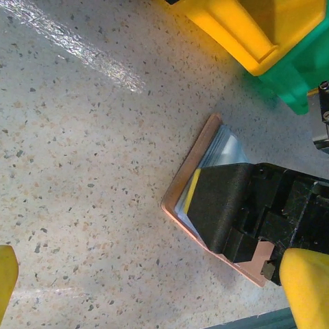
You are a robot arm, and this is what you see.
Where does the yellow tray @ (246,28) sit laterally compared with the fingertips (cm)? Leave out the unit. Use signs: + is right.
7.6
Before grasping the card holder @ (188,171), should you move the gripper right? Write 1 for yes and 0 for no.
1
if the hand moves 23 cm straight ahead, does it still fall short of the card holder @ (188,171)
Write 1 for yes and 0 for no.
0
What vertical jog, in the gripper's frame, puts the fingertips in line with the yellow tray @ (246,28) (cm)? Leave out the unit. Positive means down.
-7.3
